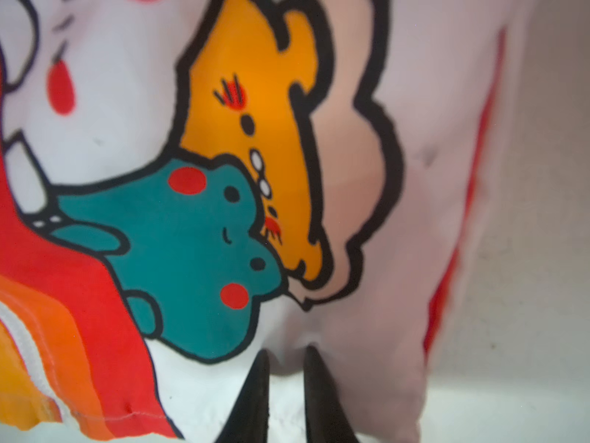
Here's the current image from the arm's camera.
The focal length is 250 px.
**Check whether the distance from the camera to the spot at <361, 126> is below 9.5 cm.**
Yes

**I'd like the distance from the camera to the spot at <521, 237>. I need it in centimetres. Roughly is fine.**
7 cm

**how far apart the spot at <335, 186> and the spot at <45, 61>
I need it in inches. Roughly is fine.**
3 in

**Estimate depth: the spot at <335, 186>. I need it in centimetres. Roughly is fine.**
7 cm

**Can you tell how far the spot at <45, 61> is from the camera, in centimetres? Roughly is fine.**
7 cm

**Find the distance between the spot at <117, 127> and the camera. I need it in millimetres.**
69 mm

